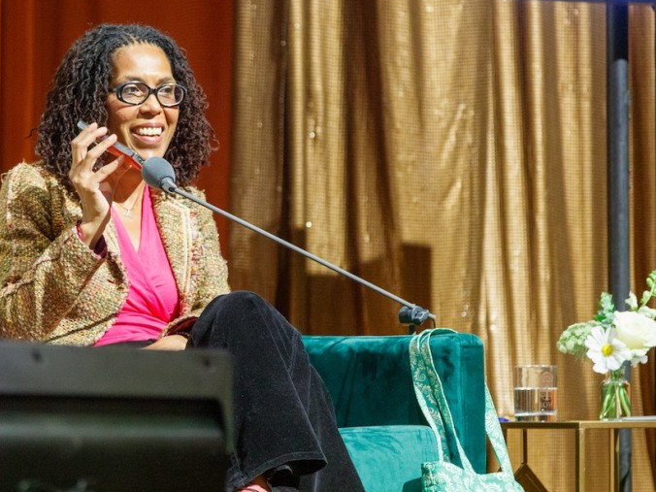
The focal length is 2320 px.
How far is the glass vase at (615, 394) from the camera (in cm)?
496.5
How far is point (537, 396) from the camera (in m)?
4.914
